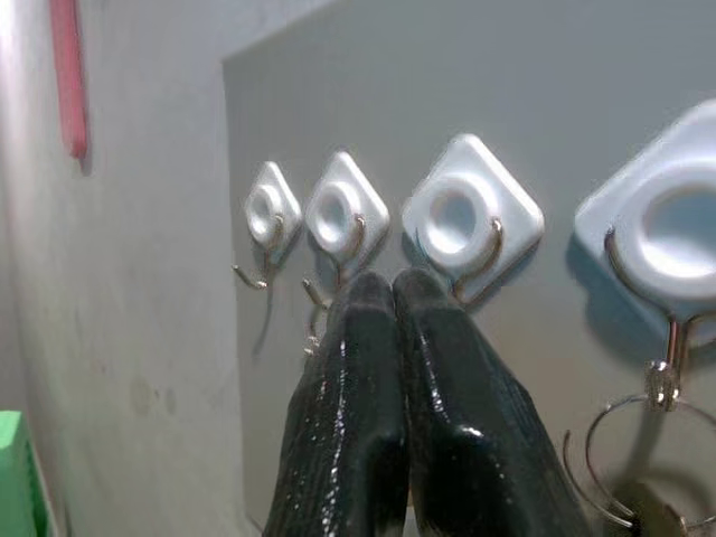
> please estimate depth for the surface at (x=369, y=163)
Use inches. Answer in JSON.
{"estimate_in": 6.8}
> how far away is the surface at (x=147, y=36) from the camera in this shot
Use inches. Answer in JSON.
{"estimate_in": 14.0}
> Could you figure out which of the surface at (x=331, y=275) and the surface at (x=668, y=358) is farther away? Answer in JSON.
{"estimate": "surface at (x=331, y=275)"}
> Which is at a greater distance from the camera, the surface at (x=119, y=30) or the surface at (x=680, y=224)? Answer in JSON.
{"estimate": "surface at (x=119, y=30)"}
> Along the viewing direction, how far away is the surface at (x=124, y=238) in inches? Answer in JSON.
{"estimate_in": 17.8}
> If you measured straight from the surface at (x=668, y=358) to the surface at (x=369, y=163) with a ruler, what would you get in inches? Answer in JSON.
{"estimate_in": 4.5}
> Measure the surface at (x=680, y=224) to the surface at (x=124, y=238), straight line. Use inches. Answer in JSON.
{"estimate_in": 18.4}
